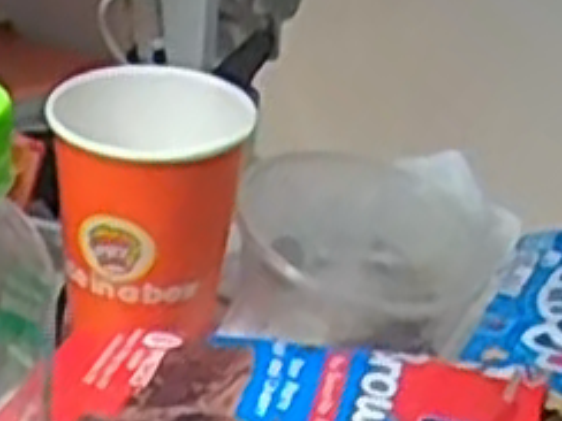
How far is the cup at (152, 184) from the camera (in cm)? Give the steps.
Endpoints: (150, 64), (150, 330)
True size ≈ 11.2 cm
Size in the image = 330 − 64 = 266 px
Focal length ≈ 1410 px
Depth = focal length × true size / size in the image = 1410 × 11.2 / 266 = 59.4 cm
